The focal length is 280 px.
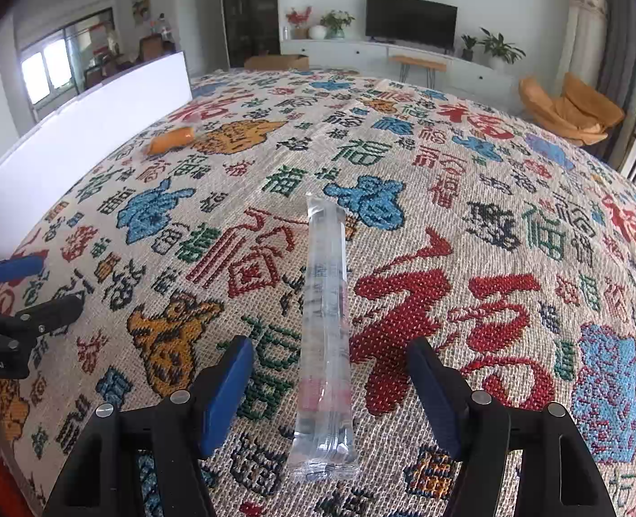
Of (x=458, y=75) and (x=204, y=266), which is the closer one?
(x=204, y=266)

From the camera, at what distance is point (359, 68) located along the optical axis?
87.02 inches

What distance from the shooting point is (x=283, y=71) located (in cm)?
50.1

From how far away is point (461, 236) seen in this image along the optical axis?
163 mm

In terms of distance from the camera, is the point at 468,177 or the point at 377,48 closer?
the point at 468,177

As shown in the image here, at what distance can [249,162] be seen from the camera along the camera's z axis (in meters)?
0.228

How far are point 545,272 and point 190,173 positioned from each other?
29.3cm

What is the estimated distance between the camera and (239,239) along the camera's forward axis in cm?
16.5

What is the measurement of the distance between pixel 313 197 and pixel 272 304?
0.086 m

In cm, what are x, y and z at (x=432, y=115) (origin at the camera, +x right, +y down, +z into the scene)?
(14.9, -19.0, 31.1)

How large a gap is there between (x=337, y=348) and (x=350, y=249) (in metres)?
0.062

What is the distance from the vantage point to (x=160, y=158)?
257mm

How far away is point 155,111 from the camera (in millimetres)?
341

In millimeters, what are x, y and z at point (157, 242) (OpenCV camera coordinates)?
(-111, -12, 169)

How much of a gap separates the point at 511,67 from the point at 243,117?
2661mm

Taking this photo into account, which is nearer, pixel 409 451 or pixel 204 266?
pixel 409 451

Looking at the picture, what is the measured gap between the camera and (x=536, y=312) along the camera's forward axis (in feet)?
0.403

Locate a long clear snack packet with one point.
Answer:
(327, 341)
